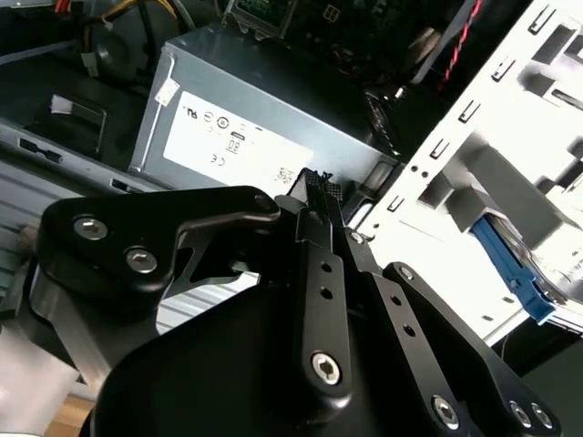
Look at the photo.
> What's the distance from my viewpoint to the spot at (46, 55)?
31.2 cm
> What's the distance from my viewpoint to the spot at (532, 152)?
35.2 cm
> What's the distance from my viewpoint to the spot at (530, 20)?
14.9 cm
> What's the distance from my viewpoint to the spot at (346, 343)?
7.1 cm
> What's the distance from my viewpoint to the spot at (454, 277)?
45.6 cm
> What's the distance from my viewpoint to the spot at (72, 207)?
7.7 cm
